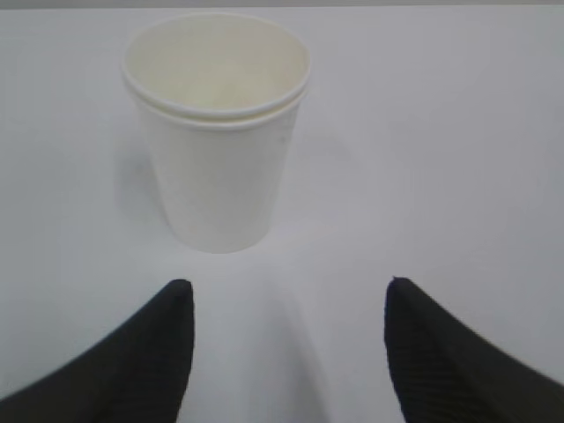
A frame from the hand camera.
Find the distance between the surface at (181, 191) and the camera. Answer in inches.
about 6.6 inches
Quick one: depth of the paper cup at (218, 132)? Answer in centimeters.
about 13.5 centimeters
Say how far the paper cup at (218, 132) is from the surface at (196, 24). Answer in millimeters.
about 58 millimeters
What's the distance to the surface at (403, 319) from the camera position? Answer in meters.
about 0.101 meters
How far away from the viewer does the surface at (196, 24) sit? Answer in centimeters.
about 16.8 centimeters
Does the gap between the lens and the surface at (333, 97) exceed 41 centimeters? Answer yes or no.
no
